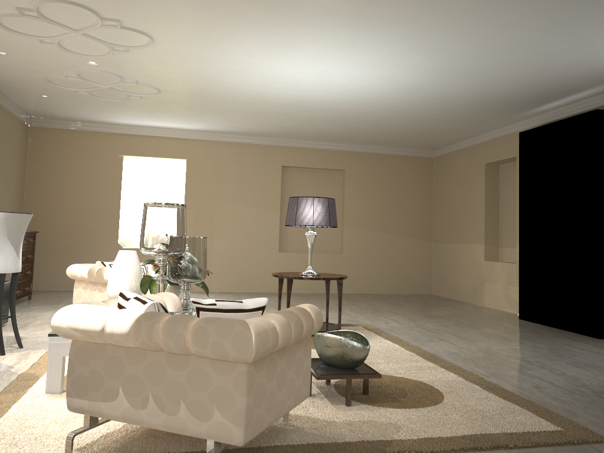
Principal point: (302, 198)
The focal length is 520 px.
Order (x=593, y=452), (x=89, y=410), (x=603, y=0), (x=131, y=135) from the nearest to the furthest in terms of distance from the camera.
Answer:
1. (x=89, y=410)
2. (x=593, y=452)
3. (x=603, y=0)
4. (x=131, y=135)

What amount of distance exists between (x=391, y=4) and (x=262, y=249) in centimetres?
510

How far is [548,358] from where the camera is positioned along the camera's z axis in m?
3.87

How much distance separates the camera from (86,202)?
292 inches

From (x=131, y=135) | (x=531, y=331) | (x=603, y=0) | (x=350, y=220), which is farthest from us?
(x=350, y=220)

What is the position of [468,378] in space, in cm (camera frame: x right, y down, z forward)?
(101, 110, 318)

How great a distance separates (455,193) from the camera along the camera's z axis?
7.96 meters

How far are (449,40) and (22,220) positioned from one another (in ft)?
11.0

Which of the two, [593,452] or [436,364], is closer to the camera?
[593,452]

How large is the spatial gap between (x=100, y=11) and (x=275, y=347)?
2943 mm

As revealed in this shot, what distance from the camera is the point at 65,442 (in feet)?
6.61

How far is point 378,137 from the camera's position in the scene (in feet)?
25.4

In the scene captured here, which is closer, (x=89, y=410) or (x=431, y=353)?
(x=89, y=410)

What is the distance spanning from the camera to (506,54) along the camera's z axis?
4.22 metres

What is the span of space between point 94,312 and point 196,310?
38cm

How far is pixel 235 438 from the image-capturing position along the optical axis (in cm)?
166

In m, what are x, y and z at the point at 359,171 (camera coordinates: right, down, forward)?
(0.92, -0.44, 8.37)

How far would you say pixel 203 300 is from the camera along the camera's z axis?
188cm

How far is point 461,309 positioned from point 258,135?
12.5 ft

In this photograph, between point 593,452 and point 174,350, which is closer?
point 174,350

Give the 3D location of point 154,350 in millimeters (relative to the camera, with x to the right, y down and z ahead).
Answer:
(-510, 527, 1809)

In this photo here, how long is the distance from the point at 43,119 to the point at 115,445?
641 cm

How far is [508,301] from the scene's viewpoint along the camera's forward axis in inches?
258
